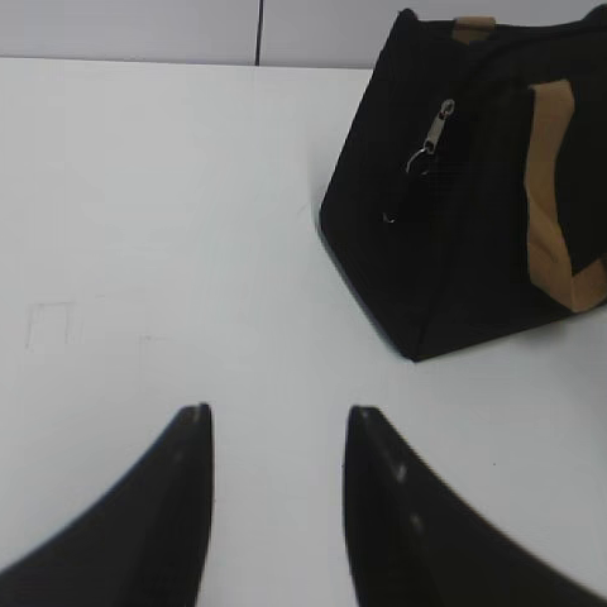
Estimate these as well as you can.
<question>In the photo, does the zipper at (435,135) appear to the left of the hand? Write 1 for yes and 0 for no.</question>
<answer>0</answer>
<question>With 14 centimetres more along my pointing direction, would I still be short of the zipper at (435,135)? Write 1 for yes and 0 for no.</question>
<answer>1</answer>
